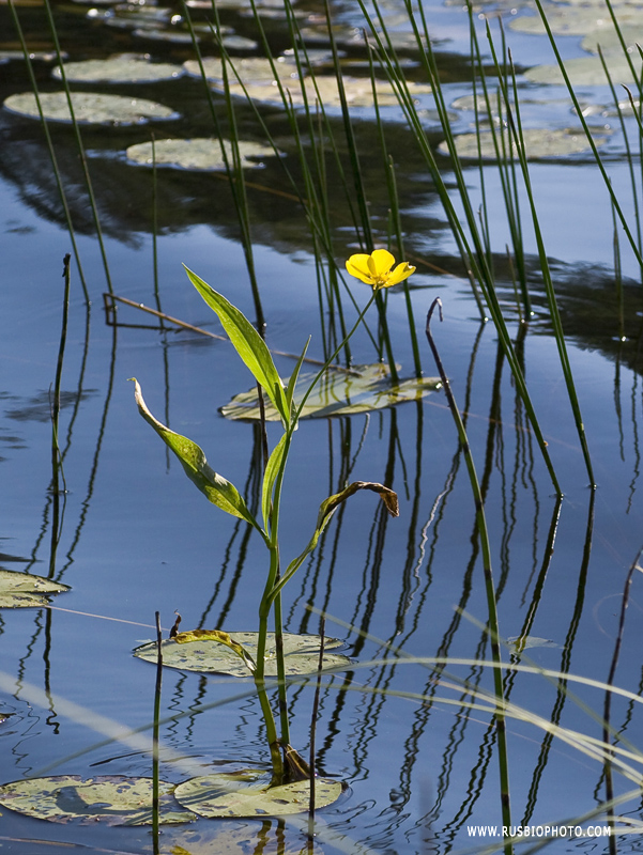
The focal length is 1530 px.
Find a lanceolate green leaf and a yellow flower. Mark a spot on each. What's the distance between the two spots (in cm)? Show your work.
Lanceolate green leaf: at (246, 344), depth ~ 75.5 cm
Yellow flower: at (378, 268), depth ~ 76.6 cm
Offset across the image ~ 7.6 cm
Depth offset = 76.6 - 75.5 = 1.1 cm
Straight-line distance = sqrt(offset across the image**2 + depth offset**2) = sqrt(7.6**2 + 1.1**2) = 7.7 cm
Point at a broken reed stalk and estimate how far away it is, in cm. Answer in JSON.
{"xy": [56, 416], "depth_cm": 100.3}
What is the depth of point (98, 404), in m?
1.20
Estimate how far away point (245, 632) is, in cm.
85.8
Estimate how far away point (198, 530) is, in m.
0.99
